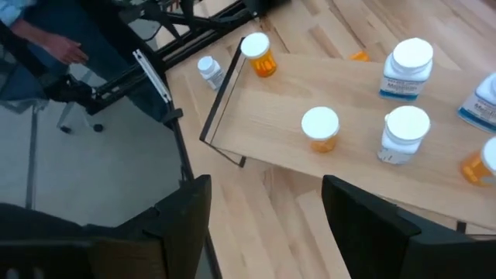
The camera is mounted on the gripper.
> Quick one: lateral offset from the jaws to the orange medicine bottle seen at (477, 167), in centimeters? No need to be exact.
23 centimeters to the right.
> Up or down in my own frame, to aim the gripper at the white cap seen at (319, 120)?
Down.
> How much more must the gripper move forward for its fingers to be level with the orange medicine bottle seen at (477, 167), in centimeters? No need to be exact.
14 centimeters.
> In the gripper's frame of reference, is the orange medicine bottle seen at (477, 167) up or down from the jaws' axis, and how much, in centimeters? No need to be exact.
6 centimeters down.
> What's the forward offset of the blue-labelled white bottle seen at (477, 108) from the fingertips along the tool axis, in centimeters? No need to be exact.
19 centimeters.
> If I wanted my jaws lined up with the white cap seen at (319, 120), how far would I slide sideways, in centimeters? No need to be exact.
8 centimeters to the right.
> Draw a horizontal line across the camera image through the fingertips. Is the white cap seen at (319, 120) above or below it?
Above.
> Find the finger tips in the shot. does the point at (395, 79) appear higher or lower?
Higher.
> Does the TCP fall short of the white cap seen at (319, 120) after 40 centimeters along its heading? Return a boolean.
False
